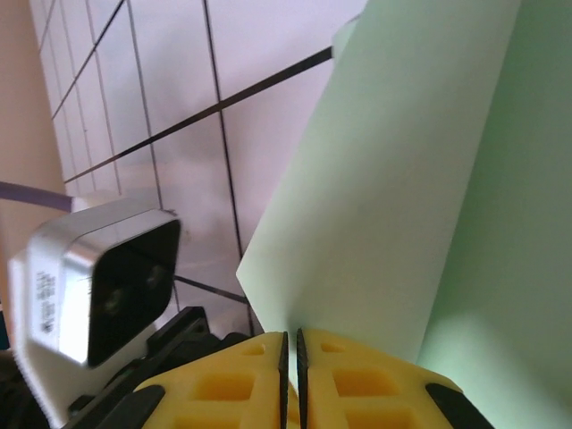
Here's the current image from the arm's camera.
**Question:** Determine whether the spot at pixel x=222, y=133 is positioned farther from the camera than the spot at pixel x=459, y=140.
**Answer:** Yep.

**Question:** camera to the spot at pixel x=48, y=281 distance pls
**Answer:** 0.098 metres.

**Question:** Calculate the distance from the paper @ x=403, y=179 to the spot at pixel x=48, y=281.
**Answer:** 0.100 metres.

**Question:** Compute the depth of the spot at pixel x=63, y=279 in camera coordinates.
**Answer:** 0.097 metres.

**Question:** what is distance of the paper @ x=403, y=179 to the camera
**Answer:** 0.085 metres.

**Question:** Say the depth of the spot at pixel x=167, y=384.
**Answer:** 0.064 metres.

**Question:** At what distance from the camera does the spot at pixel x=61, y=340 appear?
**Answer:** 0.103 metres.

